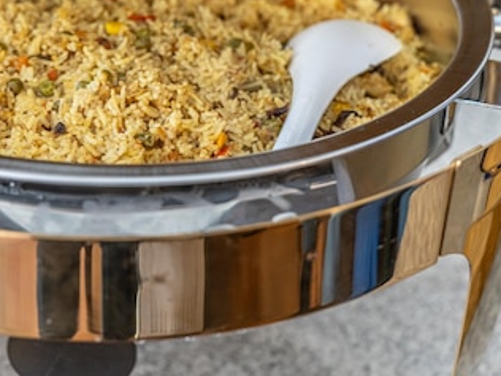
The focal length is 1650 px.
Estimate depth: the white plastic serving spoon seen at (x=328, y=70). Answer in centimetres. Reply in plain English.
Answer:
About 80.8 cm from the camera.
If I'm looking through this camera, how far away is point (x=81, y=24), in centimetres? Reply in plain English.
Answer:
Roughly 84.5 cm.
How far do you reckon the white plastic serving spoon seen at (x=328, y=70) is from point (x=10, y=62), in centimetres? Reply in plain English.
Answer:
Around 15.6 cm.
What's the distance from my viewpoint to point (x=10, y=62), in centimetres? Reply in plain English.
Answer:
80.8 cm or so.
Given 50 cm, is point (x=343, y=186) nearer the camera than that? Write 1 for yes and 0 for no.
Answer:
0
